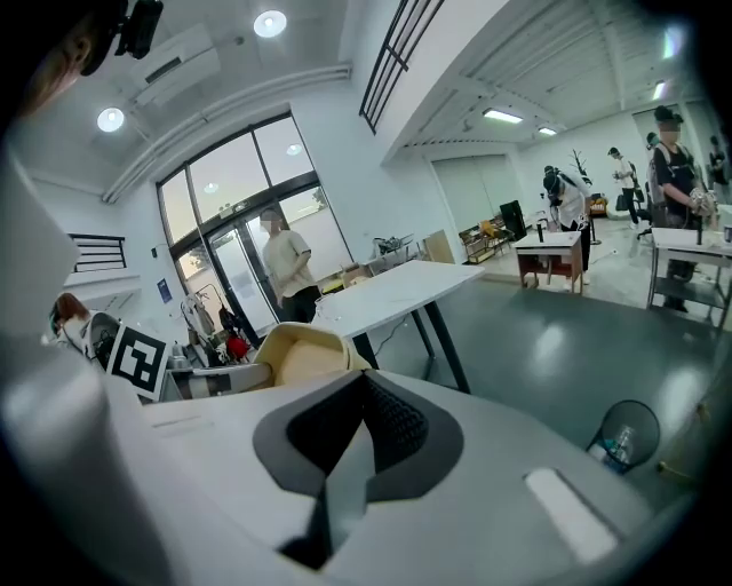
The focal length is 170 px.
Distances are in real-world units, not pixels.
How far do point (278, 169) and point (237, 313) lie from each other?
114.93 inches

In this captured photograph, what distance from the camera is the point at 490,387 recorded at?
0.799m

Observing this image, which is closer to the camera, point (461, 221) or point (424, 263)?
point (424, 263)

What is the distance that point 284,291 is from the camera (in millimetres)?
1564

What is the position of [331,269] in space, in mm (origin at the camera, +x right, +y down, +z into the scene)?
(-695, -375, 3307)

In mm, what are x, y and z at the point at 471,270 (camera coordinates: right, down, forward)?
(381, -66, 571)

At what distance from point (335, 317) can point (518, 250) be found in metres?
1.824

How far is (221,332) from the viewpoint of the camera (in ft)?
9.820

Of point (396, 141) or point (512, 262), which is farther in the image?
point (512, 262)

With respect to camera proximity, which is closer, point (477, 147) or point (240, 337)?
point (240, 337)

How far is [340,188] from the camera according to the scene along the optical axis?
2.929 m

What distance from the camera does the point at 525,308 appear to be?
1.215m

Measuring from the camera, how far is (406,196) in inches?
124.52

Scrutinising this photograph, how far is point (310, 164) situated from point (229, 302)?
314.6 centimetres

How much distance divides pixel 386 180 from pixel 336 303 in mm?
3112

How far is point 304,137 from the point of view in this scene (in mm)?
2637

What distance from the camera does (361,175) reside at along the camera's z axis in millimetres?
2950

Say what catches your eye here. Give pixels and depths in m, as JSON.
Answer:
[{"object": "container", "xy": [291, 355], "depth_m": 0.239}]
